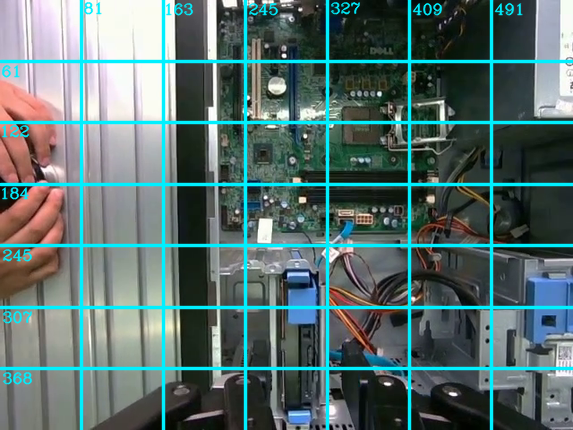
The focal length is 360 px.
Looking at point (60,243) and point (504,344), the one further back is point (60,243).
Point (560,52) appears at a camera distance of 25.8 cm.
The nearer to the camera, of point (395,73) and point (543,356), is point (543,356).
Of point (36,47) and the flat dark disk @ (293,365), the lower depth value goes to the flat dark disk @ (293,365).
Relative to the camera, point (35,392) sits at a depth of 41.2 cm.
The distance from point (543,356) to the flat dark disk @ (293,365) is 18.4 cm.
